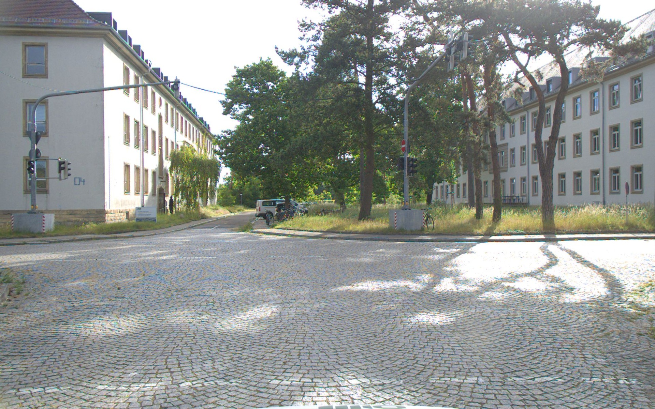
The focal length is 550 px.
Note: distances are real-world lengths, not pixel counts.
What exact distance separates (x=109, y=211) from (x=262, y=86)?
52.2 ft

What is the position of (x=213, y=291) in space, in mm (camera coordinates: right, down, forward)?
(-2024, 1469, 9342)

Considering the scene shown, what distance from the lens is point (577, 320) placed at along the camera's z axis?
725 centimetres

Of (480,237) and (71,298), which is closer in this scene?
(71,298)

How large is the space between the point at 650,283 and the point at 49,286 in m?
11.7

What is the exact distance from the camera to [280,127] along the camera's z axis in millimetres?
42355

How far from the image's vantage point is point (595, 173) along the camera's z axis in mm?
51225

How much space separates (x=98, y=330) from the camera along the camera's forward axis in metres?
6.70

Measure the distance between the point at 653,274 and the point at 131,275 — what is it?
1149 cm

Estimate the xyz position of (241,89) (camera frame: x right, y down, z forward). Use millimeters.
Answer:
(-7399, -8672, 44726)

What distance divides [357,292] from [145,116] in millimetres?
40968

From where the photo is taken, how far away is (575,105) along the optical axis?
54078 millimetres

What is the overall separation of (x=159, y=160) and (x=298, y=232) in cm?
2828

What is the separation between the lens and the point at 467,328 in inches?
270

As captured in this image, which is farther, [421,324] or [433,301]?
[433,301]

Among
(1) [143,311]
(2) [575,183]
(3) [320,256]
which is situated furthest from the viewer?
(2) [575,183]

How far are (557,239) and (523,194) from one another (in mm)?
44976

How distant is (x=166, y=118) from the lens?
2199 inches

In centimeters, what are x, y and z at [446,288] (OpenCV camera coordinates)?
(203, 148, 983)

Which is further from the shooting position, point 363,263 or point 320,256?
point 320,256

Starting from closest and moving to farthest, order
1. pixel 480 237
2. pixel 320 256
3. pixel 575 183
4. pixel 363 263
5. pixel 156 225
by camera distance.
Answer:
pixel 363 263, pixel 320 256, pixel 480 237, pixel 156 225, pixel 575 183

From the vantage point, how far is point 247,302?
8.37 m

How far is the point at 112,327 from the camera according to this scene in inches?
273
